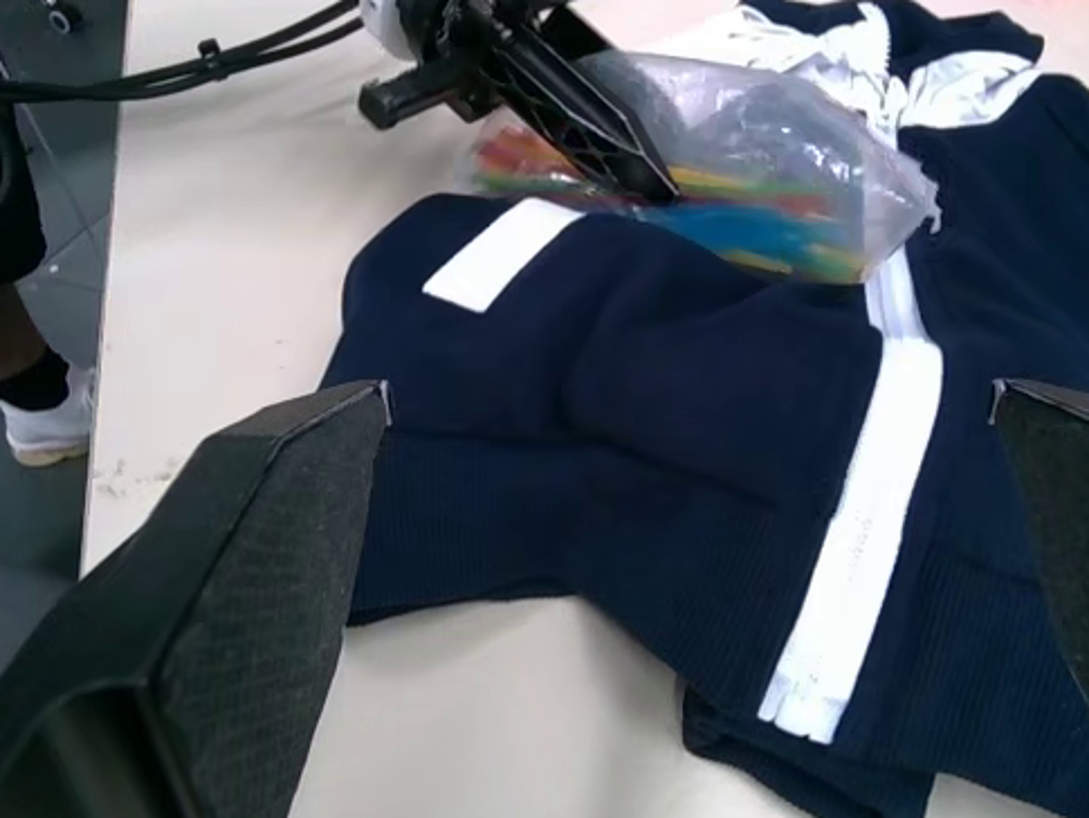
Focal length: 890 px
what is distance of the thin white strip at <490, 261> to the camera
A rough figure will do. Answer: It's roughly 25 centimetres from the lens.
